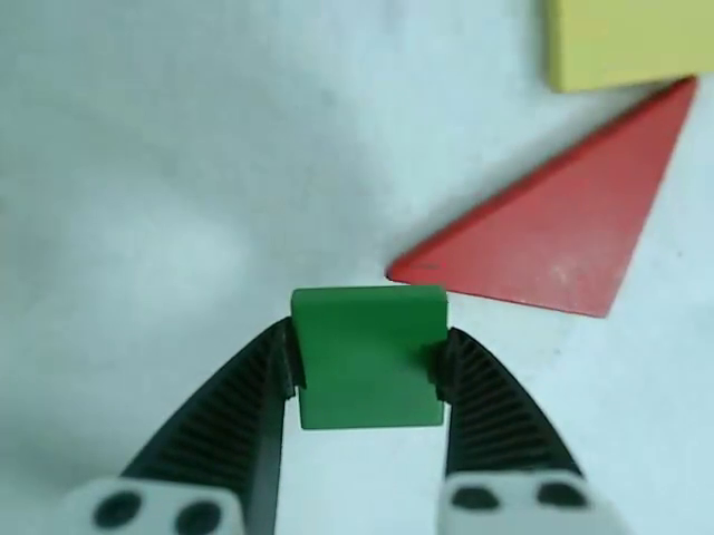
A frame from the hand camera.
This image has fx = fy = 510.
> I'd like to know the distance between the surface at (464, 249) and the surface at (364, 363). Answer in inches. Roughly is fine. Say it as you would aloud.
Two inches
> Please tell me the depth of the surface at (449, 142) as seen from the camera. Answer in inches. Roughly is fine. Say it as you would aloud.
Five inches
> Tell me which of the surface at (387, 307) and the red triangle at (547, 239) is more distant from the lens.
The red triangle at (547, 239)
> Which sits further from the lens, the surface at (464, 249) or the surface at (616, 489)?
The surface at (616, 489)
